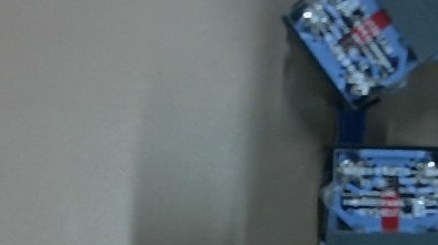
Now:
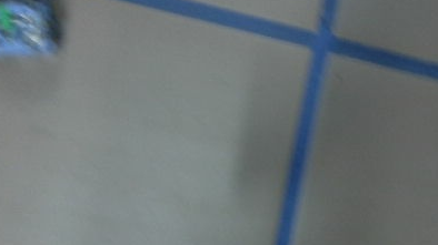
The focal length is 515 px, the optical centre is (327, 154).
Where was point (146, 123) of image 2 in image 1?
out of view
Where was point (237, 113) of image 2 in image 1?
out of view
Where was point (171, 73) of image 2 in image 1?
out of view
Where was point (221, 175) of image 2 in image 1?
out of view
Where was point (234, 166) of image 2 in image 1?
out of view
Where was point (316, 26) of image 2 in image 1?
out of view
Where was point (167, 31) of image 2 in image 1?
out of view
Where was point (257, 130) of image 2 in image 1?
out of view
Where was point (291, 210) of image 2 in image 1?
out of view
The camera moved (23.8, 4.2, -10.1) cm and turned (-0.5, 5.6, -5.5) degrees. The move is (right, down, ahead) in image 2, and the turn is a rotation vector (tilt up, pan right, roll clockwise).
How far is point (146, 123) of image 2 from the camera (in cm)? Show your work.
Same point in image 1: out of view, so can't triangulate
Depth ≈ 29.8 cm
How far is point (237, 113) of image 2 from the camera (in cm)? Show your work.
Same point in image 1: out of view, so can't triangulate
Depth ≈ 30.6 cm
